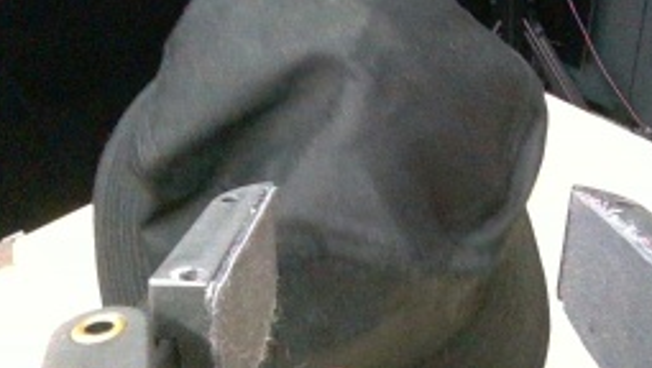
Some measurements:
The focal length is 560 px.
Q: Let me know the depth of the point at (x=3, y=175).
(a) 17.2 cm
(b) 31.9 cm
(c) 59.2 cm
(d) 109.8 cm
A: d
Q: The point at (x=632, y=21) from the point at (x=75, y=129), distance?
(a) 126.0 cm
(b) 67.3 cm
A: a
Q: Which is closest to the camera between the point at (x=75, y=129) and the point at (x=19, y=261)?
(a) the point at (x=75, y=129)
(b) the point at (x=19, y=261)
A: b
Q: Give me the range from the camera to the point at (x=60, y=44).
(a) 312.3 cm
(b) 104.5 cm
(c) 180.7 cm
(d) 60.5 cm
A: b
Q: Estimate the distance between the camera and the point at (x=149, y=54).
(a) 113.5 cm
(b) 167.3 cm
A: a
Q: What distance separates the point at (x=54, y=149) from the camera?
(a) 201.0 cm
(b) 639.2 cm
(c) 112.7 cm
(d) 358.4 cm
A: c
